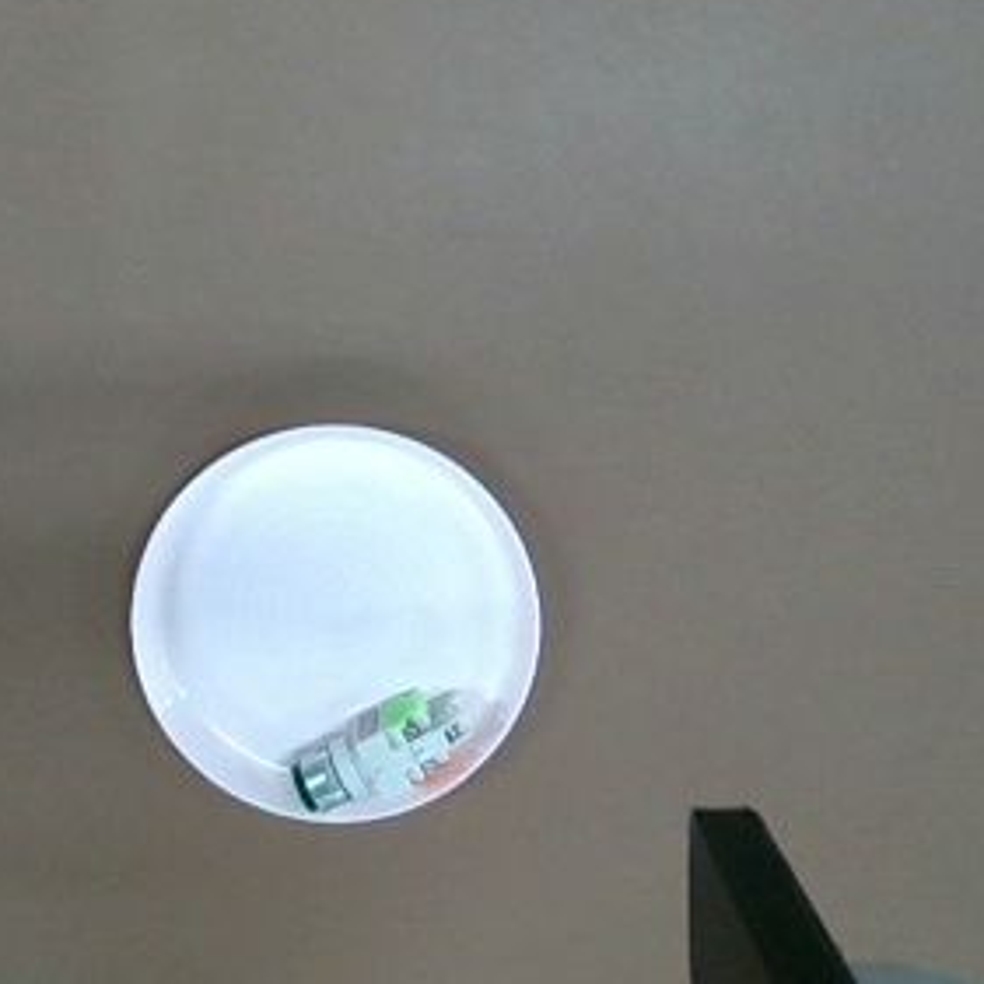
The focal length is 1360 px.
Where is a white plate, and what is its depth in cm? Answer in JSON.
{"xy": [327, 569], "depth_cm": 62.3}
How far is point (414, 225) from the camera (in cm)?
60.8
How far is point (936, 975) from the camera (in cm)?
63.8
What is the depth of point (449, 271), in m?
0.610
